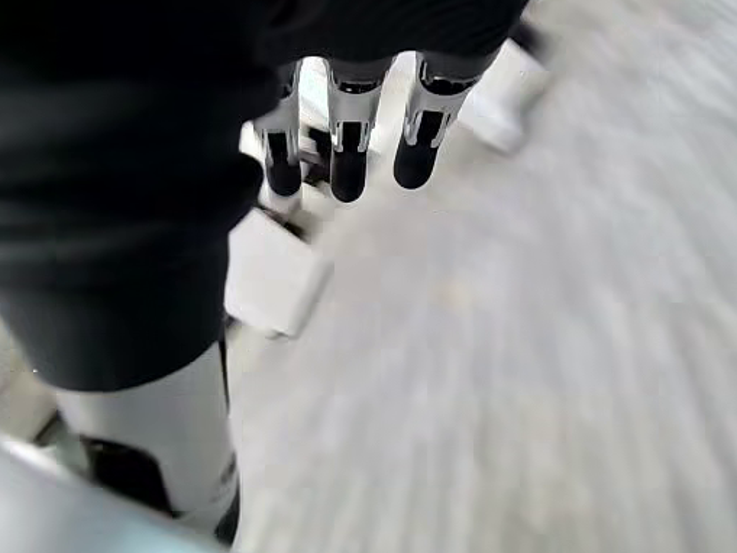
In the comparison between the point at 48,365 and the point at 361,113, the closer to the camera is the point at 48,365.
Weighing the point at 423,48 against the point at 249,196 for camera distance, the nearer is the point at 249,196.
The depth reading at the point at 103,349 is 2.4 inches.
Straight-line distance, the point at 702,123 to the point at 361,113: 41.7 inches.
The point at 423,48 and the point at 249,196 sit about 2.2 inches from each other.
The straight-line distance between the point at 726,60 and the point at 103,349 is 51.1 inches.
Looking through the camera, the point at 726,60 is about 40.4 inches away.
